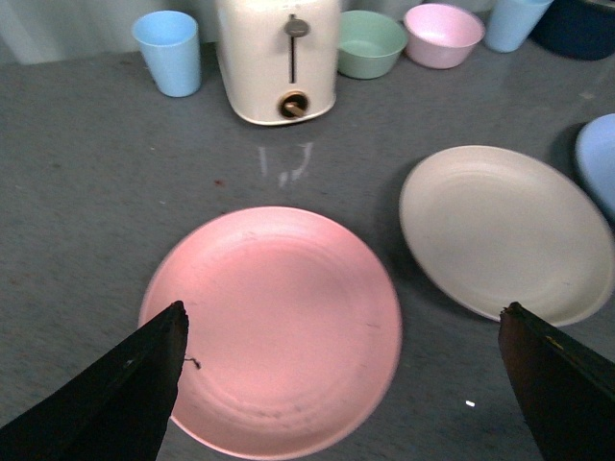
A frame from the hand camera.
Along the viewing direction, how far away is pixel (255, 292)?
It's 37.2 cm away.
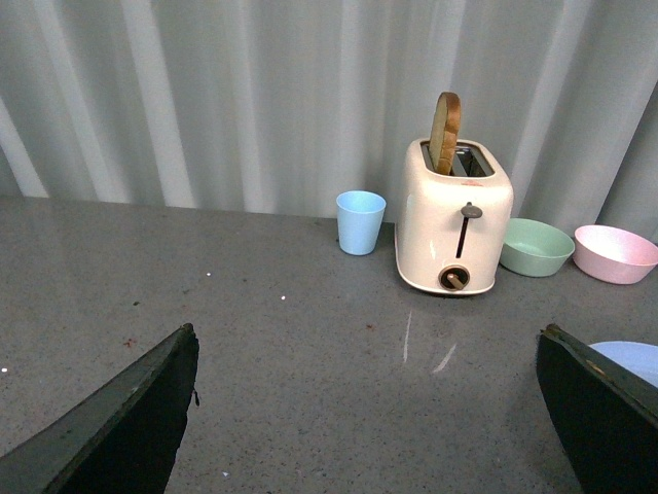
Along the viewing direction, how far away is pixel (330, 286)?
It's 59.0 cm away.
